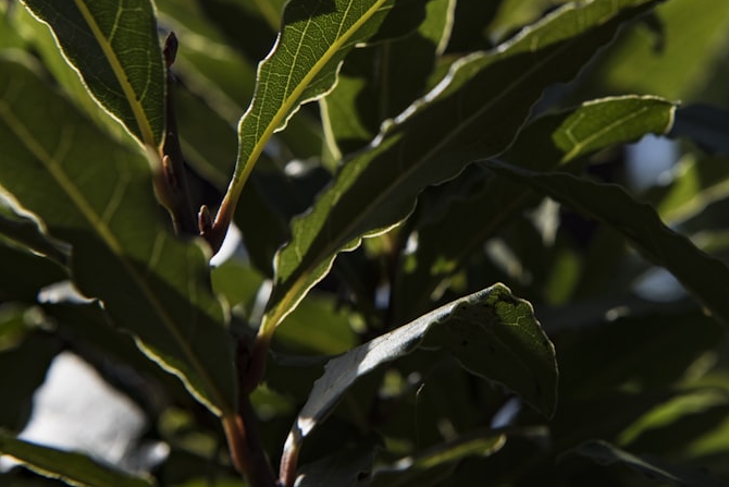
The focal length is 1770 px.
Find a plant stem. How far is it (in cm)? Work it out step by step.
Location: (174, 153)
Opposite edges: (165, 37), (183, 231)
Span in pixels = √((183 - 165)² + (231 - 37)²) = 195 px
Actual span ≈ 3.0 cm
Depth = focal length × actual span / span in pixels = 1770 × 3.0 / 195 = 27.2 cm
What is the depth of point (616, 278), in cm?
38.3
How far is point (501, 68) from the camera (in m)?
0.278
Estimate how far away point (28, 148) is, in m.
0.240
